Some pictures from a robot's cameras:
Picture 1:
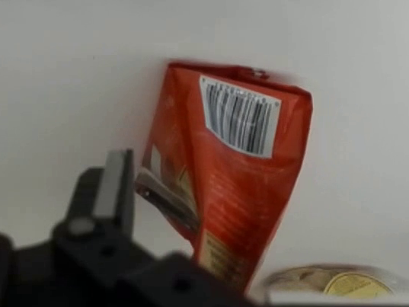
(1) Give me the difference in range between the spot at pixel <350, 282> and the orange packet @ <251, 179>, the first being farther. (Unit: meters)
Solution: 0.207
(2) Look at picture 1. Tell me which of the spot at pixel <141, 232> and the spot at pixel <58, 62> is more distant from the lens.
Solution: spot at pixel <141, 232>
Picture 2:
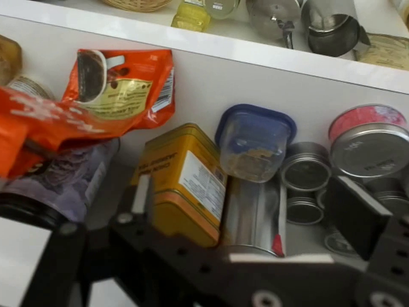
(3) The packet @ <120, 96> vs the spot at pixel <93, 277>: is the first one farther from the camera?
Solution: Yes
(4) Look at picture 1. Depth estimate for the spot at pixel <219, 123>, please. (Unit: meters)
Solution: 0.242
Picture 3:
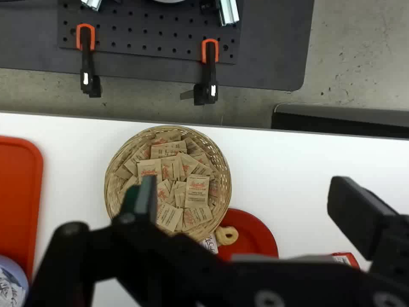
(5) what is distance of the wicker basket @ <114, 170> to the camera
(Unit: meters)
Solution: 0.542
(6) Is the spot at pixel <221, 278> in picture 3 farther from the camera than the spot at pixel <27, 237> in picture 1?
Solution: No
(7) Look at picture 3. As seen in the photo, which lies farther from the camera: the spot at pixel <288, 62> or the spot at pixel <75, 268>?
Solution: spot at pixel <288, 62>
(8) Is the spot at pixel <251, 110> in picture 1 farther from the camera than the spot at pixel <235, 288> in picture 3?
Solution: Yes
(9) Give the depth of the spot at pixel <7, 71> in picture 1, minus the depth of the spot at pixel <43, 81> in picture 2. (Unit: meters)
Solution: -0.095
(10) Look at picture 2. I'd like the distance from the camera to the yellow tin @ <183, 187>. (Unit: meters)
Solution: 0.298
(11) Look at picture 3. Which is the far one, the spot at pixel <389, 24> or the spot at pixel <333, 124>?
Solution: spot at pixel <389, 24>
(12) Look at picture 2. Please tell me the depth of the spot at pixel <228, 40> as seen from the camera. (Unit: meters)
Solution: 0.306
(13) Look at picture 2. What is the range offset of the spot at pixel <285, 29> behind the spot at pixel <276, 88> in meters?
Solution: 0.331
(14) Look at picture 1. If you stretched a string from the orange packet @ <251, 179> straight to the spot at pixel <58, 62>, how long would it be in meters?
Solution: 0.101
